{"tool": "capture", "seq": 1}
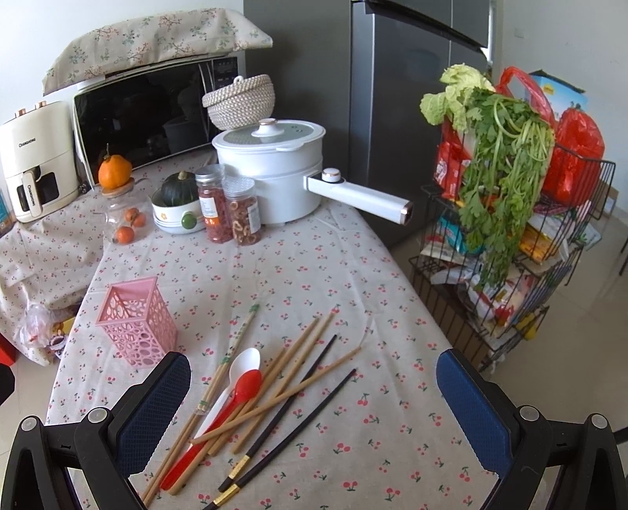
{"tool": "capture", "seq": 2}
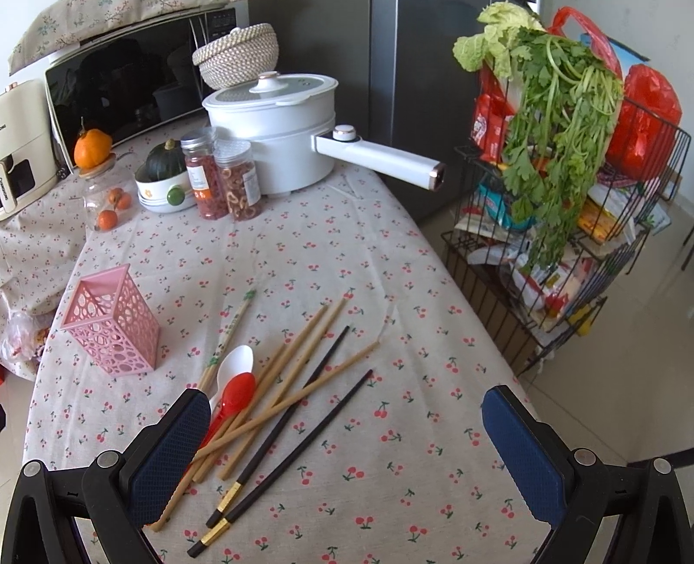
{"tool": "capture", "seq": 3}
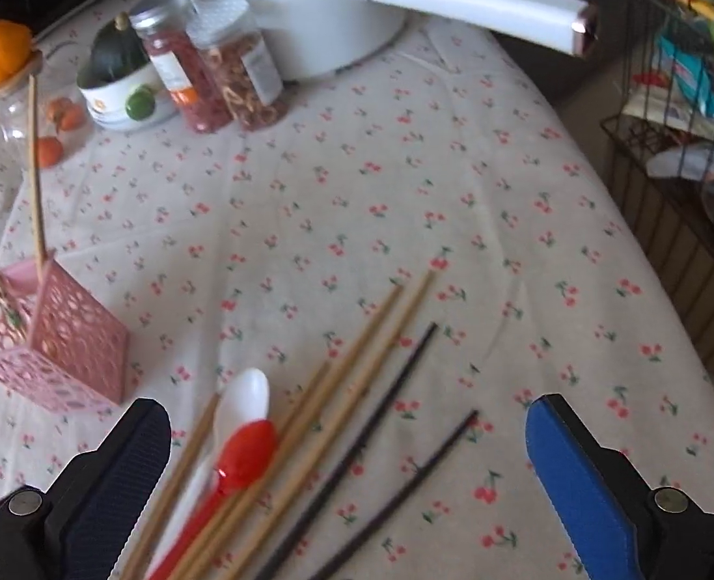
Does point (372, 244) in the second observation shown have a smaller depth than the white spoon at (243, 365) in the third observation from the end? No.
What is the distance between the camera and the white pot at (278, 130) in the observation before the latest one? 44.1 cm.
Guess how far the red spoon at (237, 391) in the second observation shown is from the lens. 27.8 cm.
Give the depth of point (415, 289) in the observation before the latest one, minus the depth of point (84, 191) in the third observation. -6.8 cm.
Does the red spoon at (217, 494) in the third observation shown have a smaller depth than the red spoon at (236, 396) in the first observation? Yes.
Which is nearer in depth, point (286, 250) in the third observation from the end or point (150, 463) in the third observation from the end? Point (150, 463) in the third observation from the end.
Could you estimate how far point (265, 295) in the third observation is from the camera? 34.2 cm.
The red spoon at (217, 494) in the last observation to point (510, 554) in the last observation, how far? 16.6 cm.
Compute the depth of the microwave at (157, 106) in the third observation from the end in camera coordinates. 58.0 cm.
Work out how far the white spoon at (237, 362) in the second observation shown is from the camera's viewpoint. 30.7 cm.
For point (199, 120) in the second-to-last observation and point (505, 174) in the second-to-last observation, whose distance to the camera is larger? Point (199, 120) in the second-to-last observation.
